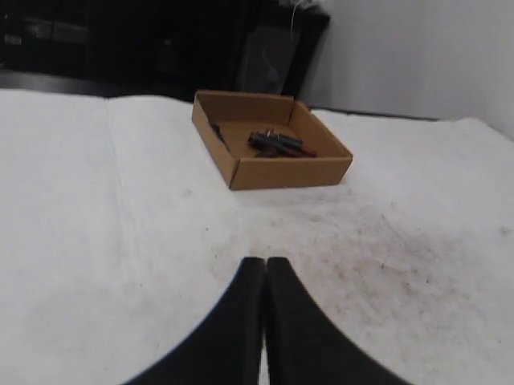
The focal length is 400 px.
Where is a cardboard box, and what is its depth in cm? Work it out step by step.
Position in the image: (239, 112)
Opposite edges: (203, 140), (337, 140)
Size in the image = 337 - 203 = 134 px
True size ≈ 17.1 cm
Distance = focal length · true size / size in the image = 400 · 17.1 / 134 = 51.0 cm
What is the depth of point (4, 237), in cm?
29.5
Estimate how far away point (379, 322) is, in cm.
32.9
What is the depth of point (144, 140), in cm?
45.2
